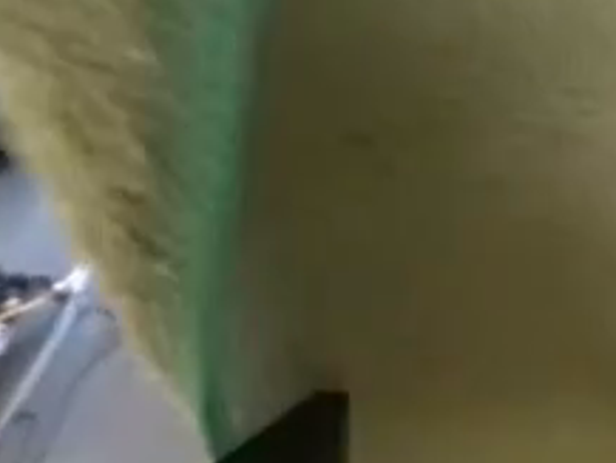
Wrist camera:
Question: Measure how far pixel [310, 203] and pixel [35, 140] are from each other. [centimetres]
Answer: Around 3.1 cm

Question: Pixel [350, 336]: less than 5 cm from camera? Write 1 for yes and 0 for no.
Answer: 0

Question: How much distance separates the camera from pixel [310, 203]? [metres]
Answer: Around 0.106 m

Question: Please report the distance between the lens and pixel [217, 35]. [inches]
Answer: Around 3.9 in

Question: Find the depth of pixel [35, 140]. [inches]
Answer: Around 4.2 in

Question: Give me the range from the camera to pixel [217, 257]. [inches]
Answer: Around 4.2 in

